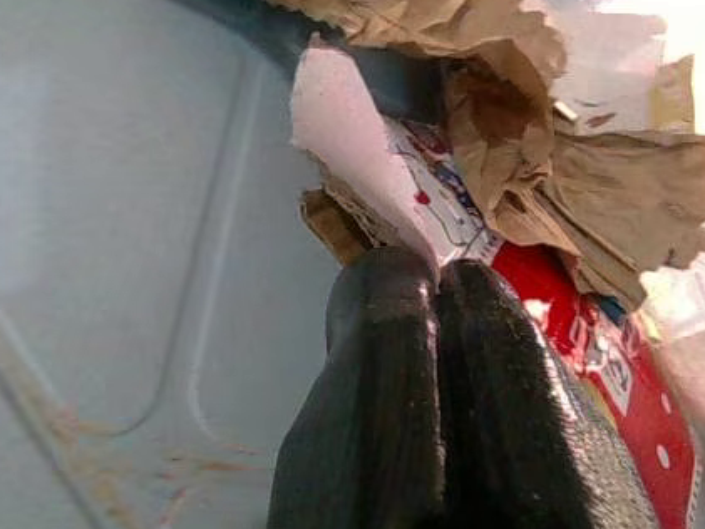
<question>Next: the spot at pixel (x=576, y=196) or the spot at pixel (x=345, y=255), which is closer to the camera?</question>
<answer>spot at pixel (x=345, y=255)</answer>
<question>Does the spot at pixel (x=546, y=121) sit beyond the 20 cm mark from the camera?</question>
<answer>No.</answer>
<question>Depth check: is the spot at pixel (x=573, y=285) in front of the spot at pixel (x=2, y=208) from the camera's point of view?</question>
<answer>No.</answer>
<question>Is the spot at pixel (x=114, y=422) less than 15 cm out from the lens?</question>
<answer>Yes.</answer>
<question>Estimate the distance from the camera to the spot at pixel (x=49, y=313). Give it in centimetres.</question>
<answer>9.4</answer>
<question>Could you tell me how far apart the spot at pixel (x=345, y=255) and the spot at pixel (x=49, y=313) really are? Give it in centimetres.</question>
<answer>5.1</answer>
